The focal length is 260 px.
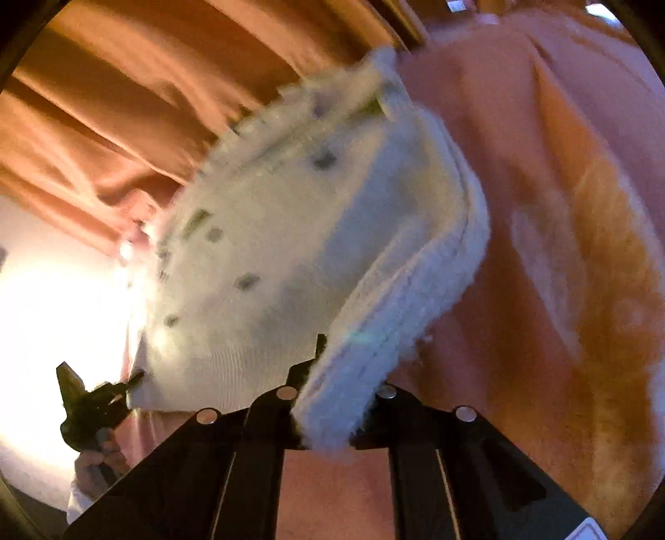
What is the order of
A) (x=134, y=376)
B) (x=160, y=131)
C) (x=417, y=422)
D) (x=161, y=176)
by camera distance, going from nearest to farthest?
(x=417, y=422) < (x=134, y=376) < (x=160, y=131) < (x=161, y=176)

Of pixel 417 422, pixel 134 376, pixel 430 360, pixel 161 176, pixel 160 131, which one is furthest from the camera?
pixel 161 176

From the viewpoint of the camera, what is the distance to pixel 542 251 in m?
0.089

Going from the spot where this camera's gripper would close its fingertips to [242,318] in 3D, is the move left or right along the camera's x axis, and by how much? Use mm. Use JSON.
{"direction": "left", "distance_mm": 69}

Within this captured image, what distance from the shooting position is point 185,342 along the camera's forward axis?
0.700 feet

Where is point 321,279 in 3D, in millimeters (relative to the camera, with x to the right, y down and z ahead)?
(-9, 2, 146)

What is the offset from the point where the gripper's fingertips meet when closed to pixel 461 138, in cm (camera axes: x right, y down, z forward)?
(8.2, -12.9, 1.1)

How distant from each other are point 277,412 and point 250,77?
51.4 centimetres

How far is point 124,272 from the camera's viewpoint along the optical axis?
1.920ft

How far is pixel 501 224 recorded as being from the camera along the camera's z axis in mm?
106

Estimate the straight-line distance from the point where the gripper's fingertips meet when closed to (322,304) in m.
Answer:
0.028

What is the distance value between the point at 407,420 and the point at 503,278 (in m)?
0.075

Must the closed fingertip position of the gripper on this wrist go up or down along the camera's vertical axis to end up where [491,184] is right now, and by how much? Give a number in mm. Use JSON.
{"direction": "up", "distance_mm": 87}

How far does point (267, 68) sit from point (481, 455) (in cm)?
54.3

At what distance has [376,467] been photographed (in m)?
0.093

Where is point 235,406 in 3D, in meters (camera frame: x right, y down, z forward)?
(-0.072, 0.091, 0.154)

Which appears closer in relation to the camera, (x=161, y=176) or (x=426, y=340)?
(x=426, y=340)

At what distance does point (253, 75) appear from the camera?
34.6cm

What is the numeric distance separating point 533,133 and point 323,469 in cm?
23.0

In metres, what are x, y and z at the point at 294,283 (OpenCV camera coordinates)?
(-0.026, 0.004, 0.155)

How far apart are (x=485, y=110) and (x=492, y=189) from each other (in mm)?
79

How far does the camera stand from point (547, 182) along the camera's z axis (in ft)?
0.311

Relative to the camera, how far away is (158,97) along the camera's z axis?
310mm

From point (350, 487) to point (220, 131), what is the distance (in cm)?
58.9

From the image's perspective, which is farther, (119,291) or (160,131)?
(119,291)

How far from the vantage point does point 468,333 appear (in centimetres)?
9.9
